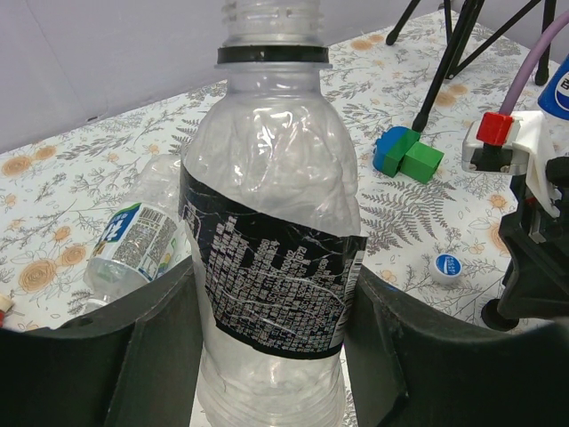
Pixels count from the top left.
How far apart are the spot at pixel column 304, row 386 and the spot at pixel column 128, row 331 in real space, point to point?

about 69 millimeters

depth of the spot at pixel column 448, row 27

about 548 millimeters

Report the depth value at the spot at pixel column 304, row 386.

about 115 millimeters

